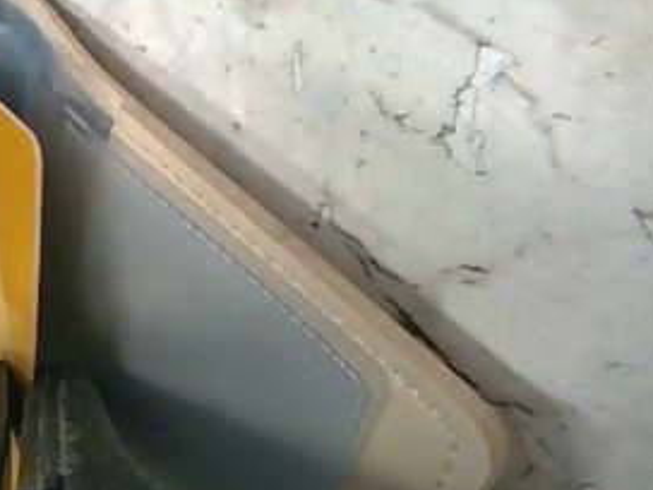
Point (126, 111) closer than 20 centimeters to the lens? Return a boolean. true
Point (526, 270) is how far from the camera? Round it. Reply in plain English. Relative to the camera, point (526, 270) sits at a depth of 10 centimeters.
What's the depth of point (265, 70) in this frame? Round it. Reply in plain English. Point (265, 70) lies at roughly 12 centimeters from the camera.
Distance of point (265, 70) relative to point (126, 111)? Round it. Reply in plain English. The real-world distance between point (126, 111) and point (265, 70) is approximately 2 centimeters.
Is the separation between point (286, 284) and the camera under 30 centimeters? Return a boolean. true
